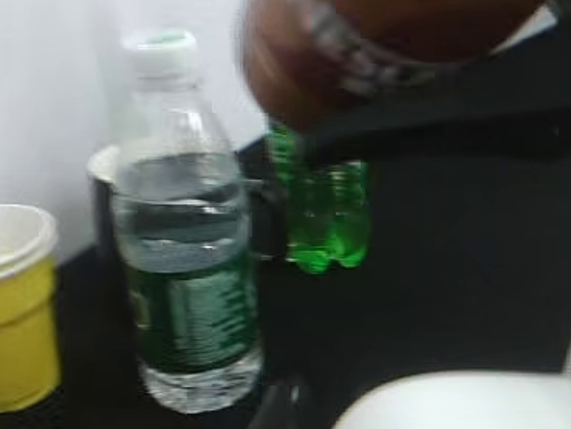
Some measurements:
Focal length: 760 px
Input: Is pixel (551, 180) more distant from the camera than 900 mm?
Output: nope
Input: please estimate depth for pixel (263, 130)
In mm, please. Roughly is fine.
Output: roughly 713 mm
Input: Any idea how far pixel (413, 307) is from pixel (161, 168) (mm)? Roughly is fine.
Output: roughly 180 mm
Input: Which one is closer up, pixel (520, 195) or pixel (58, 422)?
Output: pixel (58, 422)
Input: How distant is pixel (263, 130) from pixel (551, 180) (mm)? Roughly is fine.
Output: roughly 267 mm
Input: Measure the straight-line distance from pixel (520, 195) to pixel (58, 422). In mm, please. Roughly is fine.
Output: roughly 357 mm
